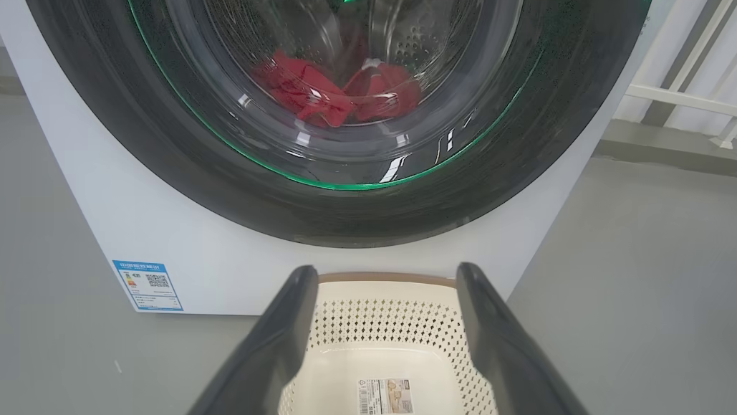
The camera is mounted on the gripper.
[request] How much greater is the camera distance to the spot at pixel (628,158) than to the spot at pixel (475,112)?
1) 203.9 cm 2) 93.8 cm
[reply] 2) 93.8 cm
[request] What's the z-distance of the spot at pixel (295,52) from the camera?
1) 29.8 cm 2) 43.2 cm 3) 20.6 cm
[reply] 2) 43.2 cm
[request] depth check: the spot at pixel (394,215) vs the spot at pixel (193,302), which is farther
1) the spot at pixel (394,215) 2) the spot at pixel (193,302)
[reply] 2) the spot at pixel (193,302)
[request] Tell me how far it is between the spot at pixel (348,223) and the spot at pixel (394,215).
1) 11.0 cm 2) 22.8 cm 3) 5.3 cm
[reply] 3) 5.3 cm
